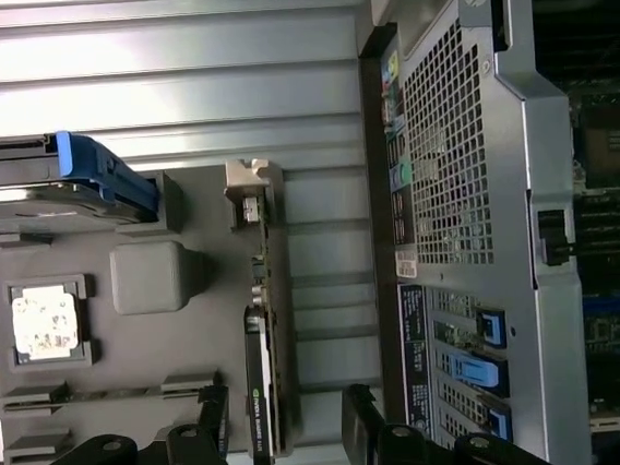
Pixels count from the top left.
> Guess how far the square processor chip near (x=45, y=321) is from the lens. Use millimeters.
295 millimeters
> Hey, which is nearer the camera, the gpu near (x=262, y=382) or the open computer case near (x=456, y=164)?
The open computer case
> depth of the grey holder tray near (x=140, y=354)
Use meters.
0.315 meters
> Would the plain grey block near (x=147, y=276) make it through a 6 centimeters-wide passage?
Yes
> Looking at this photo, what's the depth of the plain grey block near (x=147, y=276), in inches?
6.8 inches
